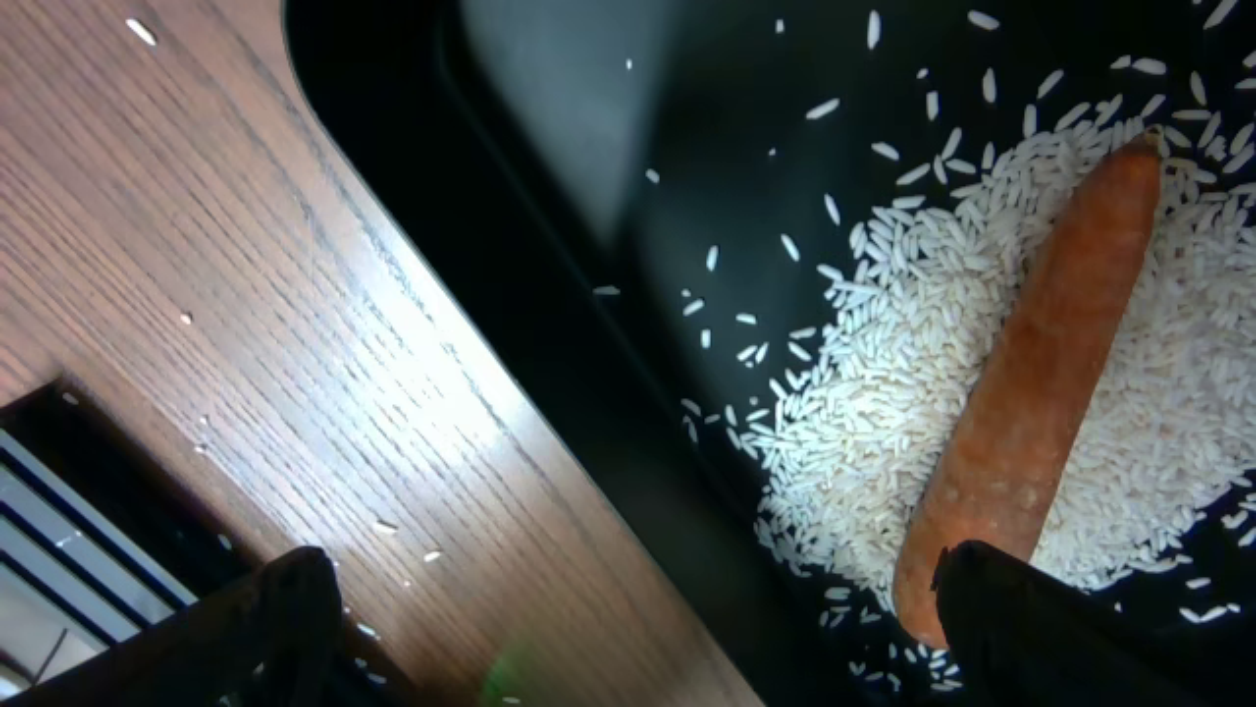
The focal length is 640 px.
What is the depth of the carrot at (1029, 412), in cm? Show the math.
Real span ≈ 12.7 cm
Edge pixels: (920, 640), (1156, 150)
Span in the image = √((1156 - 920)² + (640 - 150)²) = 544 px
Depth = focal length · real span / span in the image = 640 · 12.7 / 544 = 14.9 cm
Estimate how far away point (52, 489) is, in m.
0.191
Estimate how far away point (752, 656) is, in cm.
16.6
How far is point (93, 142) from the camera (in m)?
0.161
